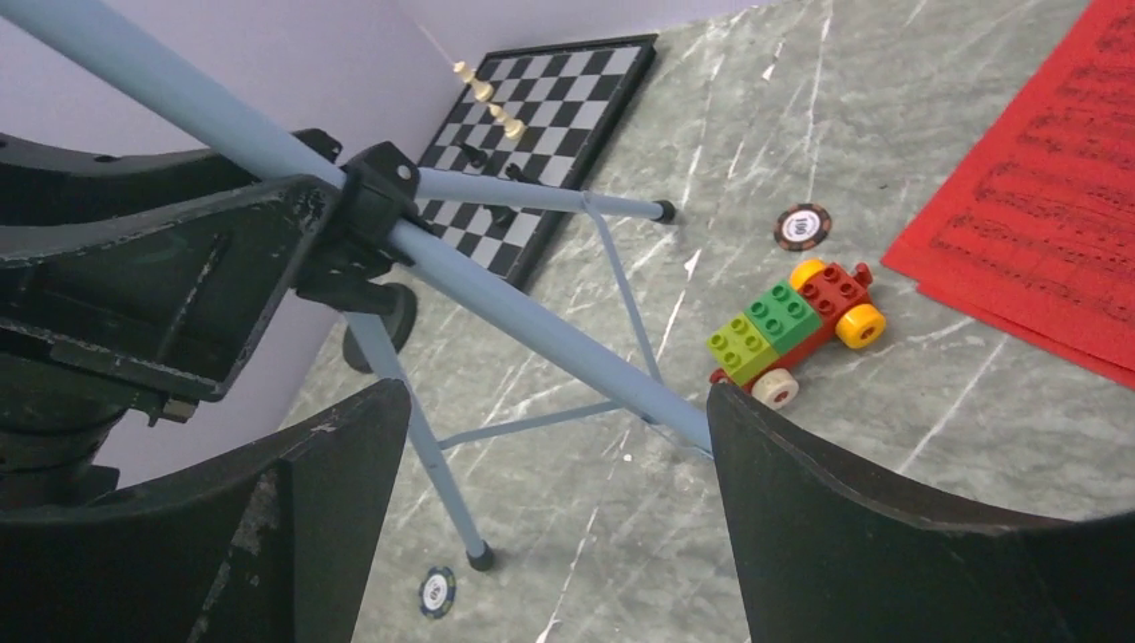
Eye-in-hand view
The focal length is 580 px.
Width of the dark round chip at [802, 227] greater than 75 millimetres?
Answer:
no
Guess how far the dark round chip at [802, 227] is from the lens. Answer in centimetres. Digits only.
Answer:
42.3
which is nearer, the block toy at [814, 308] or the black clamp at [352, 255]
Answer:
black clamp
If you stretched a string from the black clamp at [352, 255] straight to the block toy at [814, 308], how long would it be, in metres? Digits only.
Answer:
0.273
